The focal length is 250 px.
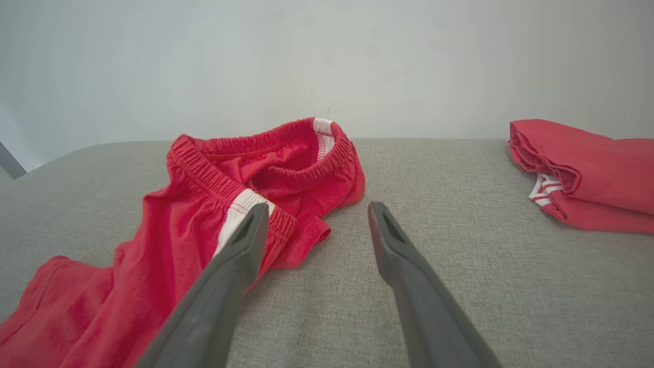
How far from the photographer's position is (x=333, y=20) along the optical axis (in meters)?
0.465

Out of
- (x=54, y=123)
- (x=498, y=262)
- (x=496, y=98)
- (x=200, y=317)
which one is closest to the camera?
(x=200, y=317)

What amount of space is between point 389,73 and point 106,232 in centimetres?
51.9

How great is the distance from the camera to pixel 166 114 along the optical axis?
0.651 metres

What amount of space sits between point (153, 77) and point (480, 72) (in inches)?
28.80

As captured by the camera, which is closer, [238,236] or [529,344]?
[238,236]

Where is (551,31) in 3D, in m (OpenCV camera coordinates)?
(0.383, -0.293, 0.405)

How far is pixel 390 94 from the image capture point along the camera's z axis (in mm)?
520

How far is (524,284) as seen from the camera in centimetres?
16.8

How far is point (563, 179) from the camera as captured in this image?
0.705ft

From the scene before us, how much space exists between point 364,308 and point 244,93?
56.9 cm

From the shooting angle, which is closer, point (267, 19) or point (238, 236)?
point (238, 236)

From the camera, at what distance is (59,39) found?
587mm

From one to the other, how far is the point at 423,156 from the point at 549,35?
35.3cm

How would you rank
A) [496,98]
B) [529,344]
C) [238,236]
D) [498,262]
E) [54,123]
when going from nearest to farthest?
1. [238,236]
2. [529,344]
3. [498,262]
4. [496,98]
5. [54,123]

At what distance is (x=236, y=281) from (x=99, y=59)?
33.37 inches

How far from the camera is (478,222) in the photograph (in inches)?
8.54

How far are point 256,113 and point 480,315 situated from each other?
1.949ft

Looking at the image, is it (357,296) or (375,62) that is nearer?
(357,296)

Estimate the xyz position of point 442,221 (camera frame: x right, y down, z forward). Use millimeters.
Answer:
(102, 16, 222)

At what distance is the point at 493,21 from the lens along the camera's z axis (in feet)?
1.365

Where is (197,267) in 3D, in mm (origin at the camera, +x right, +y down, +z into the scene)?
(-84, 41, 159)

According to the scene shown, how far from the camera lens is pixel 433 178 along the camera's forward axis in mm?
279
